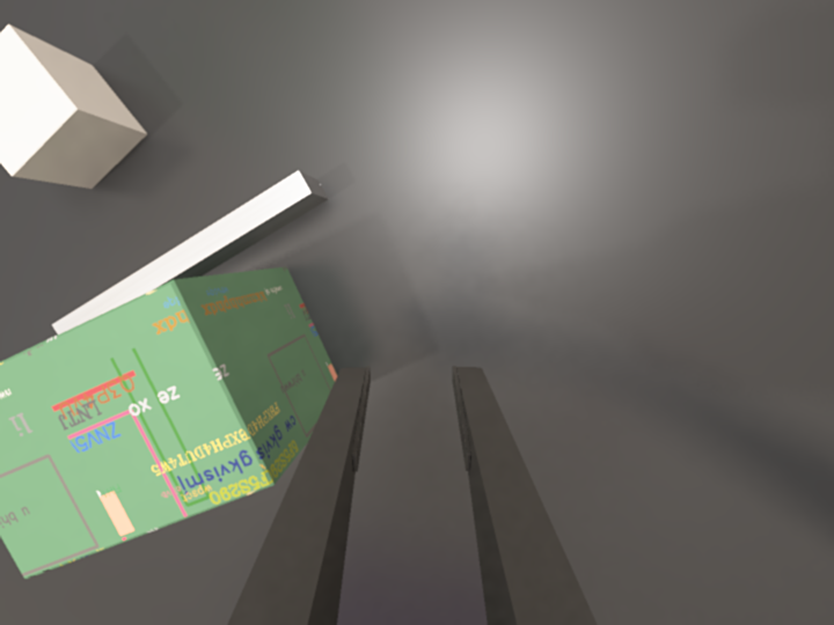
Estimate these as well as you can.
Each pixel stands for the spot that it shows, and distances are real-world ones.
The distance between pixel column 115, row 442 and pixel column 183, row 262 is 7.7 cm.
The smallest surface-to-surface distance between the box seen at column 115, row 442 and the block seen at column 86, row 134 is 6.8 cm.
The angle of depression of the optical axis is 80°.
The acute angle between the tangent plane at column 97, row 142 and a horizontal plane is 90°.
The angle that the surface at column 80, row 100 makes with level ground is 90°.
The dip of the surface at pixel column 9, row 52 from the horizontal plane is 0°.
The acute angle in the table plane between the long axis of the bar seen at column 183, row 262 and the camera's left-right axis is 29°.
